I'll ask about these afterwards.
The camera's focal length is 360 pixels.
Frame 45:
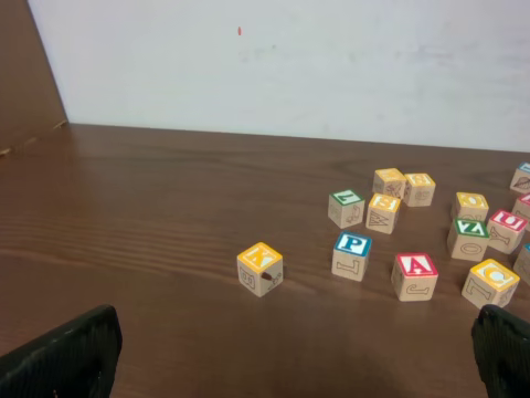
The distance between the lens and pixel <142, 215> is 43.8 centimeters.
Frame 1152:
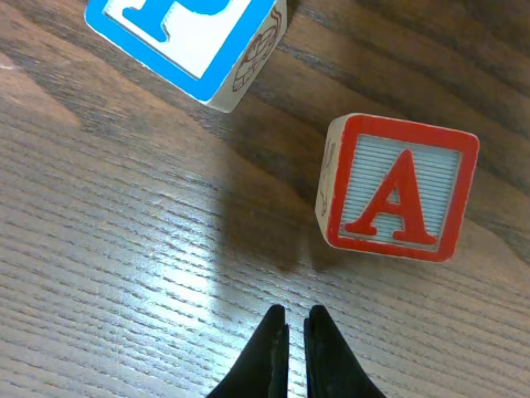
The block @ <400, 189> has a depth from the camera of 7.4 centimeters.
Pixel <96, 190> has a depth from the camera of 11.1 centimeters.
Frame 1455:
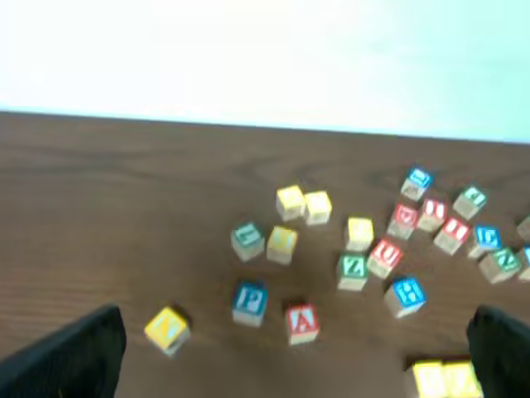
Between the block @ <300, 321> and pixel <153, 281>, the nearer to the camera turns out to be the block @ <300, 321>.
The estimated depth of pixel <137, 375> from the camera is 36.2 centimeters.
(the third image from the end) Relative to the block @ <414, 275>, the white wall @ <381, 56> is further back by 23.7 centimeters.
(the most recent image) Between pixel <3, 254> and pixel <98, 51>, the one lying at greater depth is pixel <98, 51>.
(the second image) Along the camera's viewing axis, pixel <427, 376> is 11.4 centimeters out.
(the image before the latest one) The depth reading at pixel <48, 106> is 10.7 centimeters.
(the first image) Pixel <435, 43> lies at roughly 50.1 centimeters from the camera.
